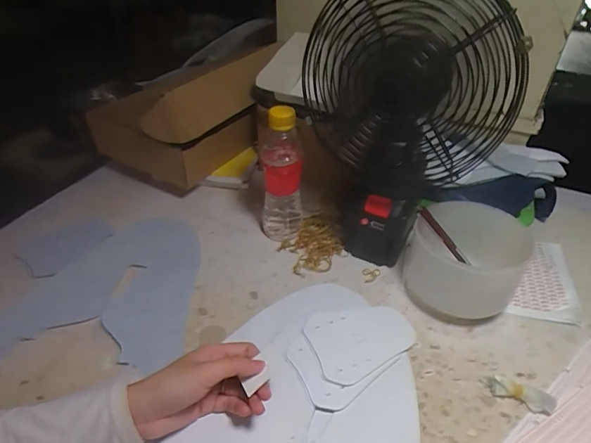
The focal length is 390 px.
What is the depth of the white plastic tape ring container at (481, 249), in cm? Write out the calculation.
Edge pixels: (404, 254), (531, 254)
Physical size ~ 15.1 cm
Apparent size = 531 - 404 = 127 px
Depth = focal length * physical size / apparent size = 390 * 15.1 / 127 = 46.4 cm
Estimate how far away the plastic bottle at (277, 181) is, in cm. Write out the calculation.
Edge pixels: (279, 105), (283, 241)
Physical size ~ 18.2 cm
Apparent size = sqrt((283 - 279)**2 + (241 - 105)**2) = 136 px
Depth = focal length * physical size / apparent size = 390 * 18.2 / 136 = 52.2 cm
